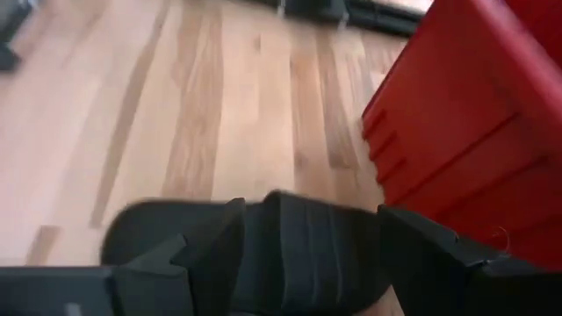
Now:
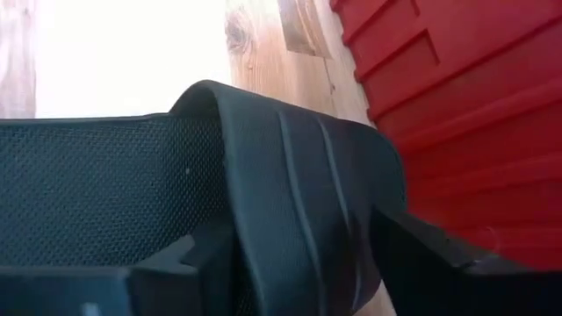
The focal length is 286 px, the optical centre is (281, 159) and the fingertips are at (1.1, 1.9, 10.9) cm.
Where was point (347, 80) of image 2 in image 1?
[370, 182]
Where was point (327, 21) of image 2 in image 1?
[359, 147]
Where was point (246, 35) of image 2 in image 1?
[305, 161]
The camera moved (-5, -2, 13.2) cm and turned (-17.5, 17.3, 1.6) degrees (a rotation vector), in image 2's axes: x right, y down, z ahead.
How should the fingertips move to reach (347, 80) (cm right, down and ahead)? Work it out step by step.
In image 1: (370, 182)
Lens distortion: small
Without the rotation = (370, 182) rotated by (17.5, -17.3, -1.6) degrees = (281, 93)
Shift in x = 281 - 347 = -66 px
Pixels from centre = 281 - 281 = 0 px
Depth = (focal length * move right - pixels from centre * move ahead) / shift = (286 * (-5) - 0 * 13.2) / (-66) = (-1430 - 0) / (-66) = -1430 / (-66) = 21.7 cm
Right of the camera = (x - centre x) * depth / focal length = (347 - 281) * 21.7 / 286 = 5.0 cm
Down from the camera = (y - centre y) * depth / focal length = (80 - 159) * 21.7 / 286 = -6.0 cm
From the fingertips = (right, down, depth) - fingertips = (5.0, -6.0, 21.7) - (1.1, 1.9, 10.9) = (3.9, -7.9, 10.8) cm
Between the fingers? no
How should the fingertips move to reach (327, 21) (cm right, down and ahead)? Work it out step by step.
In image 1: (359, 147)
Lens distortion: small
Without the rotation = (359, 147) rotated by (17.5, -17.3, -1.6) degrees = (271, 56)
Shift in x = 271 - 327 = -56 px
Pixels from centre = 271 - 281 = -10 px
Depth = (focal length * move right - pixels from centre * move ahead) / shift = (286 * (-5) - (-10) * 13.2) / (-56) = (-1430 - (-132)) / (-56) = -1298 / (-56) = 23.2 cm
Right of the camera = (x - centre x) * depth / focal length = (327 - 281) * 23.2 / 286 = 3.7 cm
Down from the camera = (y - centre y) * depth / focal length = (21 - 159) * 23.2 / 286 = -11.2 cm
From the fingertips = (right, down, depth) - fingertips = (3.7, -11.2, 23.2) - (1.1, 1.9, 10.9) = (2.6, -13.1, 12.3) cm
Between the fingers? no
